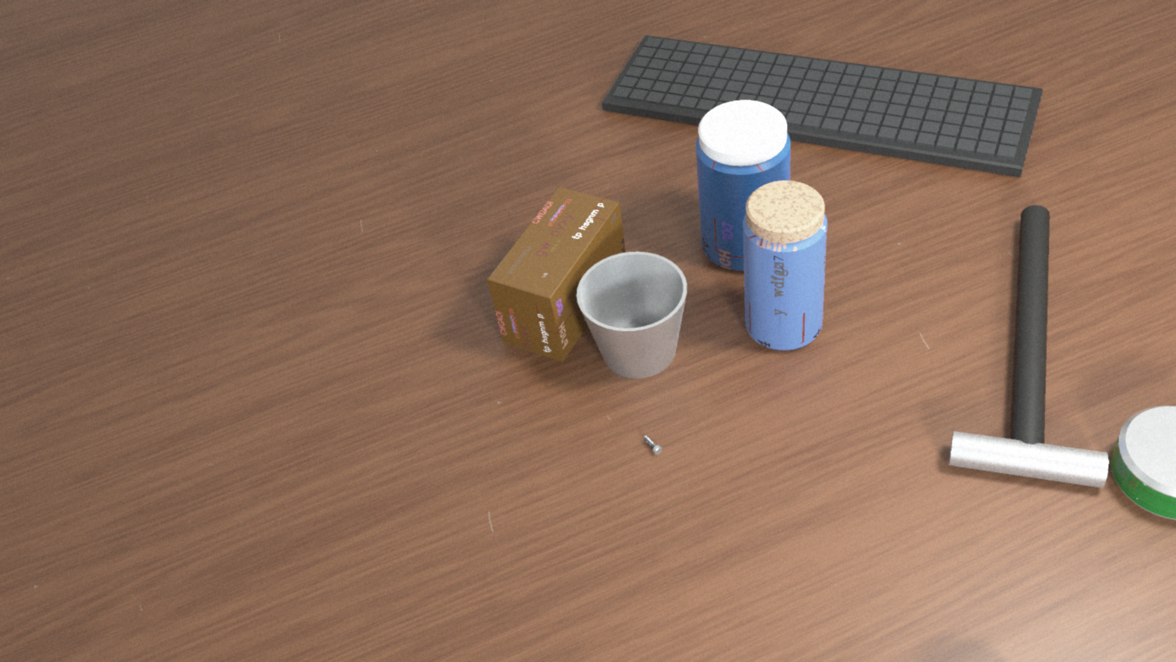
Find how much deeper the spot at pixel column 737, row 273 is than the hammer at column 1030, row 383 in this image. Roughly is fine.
15cm, approximately.

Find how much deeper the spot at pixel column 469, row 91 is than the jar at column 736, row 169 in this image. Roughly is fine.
33cm, approximately.

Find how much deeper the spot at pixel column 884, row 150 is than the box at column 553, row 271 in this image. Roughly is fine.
17cm, approximately.

